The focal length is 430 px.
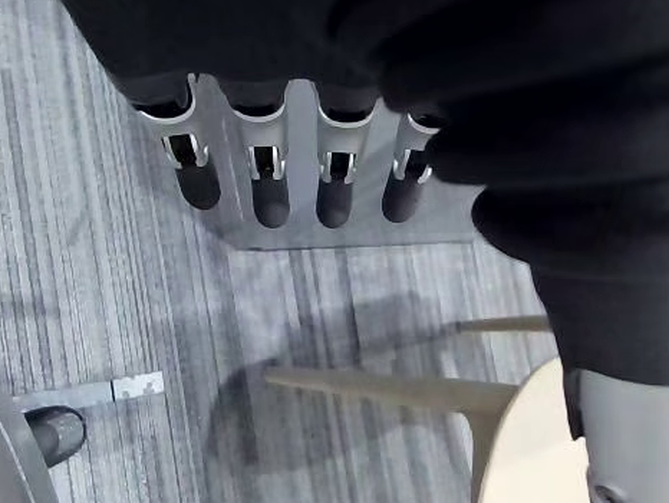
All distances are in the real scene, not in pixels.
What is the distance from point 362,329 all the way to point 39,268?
0.469 metres

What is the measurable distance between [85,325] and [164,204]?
0.193 metres

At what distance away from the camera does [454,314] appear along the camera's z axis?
0.855m

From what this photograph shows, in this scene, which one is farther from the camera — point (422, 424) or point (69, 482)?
point (422, 424)

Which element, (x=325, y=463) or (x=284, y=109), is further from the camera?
(x=325, y=463)

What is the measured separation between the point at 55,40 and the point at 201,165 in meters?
0.632

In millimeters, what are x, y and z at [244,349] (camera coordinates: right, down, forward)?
(-134, 148, 650)

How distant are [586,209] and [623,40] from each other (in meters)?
0.022

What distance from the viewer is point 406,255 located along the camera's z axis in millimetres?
828

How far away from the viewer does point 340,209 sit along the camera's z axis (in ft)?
0.528

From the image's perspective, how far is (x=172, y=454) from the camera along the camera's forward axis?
0.579 meters

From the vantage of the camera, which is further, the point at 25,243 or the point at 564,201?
the point at 25,243

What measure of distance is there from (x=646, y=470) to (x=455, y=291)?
0.811m

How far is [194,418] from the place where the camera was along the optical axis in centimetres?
60.0

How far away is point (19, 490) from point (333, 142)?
0.616ft

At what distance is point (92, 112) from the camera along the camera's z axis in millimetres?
629

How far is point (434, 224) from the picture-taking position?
72.5 cm

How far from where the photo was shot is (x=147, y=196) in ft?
2.085

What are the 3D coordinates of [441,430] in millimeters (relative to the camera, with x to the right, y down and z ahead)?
(199, 333, 781)

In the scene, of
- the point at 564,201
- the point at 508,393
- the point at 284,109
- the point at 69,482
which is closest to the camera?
the point at 564,201

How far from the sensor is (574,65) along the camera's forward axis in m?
0.048

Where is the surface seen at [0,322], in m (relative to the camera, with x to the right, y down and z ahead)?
(-0.393, 0.085, 0.531)

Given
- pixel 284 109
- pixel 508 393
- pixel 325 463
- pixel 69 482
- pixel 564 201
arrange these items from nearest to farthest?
pixel 564 201 < pixel 284 109 < pixel 508 393 < pixel 69 482 < pixel 325 463
